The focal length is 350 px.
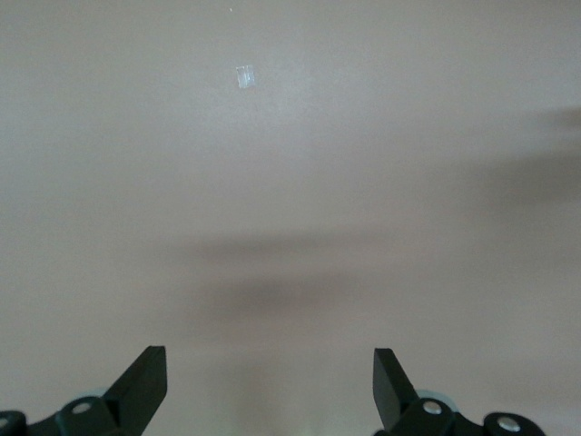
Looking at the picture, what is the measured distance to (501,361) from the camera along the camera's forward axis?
2.052 ft

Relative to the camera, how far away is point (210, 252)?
569 mm

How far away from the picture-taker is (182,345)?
0.601 metres

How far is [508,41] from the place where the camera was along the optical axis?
20.33 inches

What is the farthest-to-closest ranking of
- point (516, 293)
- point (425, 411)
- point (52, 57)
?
point (516, 293), point (52, 57), point (425, 411)

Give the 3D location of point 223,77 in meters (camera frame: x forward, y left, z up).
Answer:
(0.515, 0.102, 0.212)

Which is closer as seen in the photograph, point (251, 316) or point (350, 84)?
point (350, 84)

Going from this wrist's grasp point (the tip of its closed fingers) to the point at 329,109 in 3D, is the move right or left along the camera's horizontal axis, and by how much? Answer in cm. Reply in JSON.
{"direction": "right", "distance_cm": 6.4}

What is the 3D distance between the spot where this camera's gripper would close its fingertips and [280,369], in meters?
0.492

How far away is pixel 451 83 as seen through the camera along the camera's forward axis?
0.526 m

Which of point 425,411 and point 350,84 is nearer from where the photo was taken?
point 425,411

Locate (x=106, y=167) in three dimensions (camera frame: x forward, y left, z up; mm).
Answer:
(536, 286, 83)

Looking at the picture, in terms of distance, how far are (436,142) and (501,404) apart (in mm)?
499

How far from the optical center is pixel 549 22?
51.3 cm

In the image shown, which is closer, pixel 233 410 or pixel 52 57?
pixel 52 57

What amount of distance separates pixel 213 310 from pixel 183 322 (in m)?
0.056

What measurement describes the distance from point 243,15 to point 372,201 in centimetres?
33.3

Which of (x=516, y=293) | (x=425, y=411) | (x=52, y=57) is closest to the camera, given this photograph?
(x=425, y=411)

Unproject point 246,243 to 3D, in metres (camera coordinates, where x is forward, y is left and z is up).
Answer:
(0.568, 0.075, -0.035)

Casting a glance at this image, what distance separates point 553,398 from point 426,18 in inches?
27.51

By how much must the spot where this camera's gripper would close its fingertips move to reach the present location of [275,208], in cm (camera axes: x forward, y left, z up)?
(39.4, 1.8, 8.4)

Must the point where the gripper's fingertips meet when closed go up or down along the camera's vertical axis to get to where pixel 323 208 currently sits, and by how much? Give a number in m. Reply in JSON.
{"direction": "up", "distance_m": 0.084}

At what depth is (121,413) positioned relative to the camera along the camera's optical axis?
0.114m

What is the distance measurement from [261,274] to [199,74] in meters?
0.322

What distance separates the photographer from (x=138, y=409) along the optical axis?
12.4cm

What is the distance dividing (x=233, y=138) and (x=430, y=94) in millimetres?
305

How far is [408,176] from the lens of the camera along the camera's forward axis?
1.817 ft
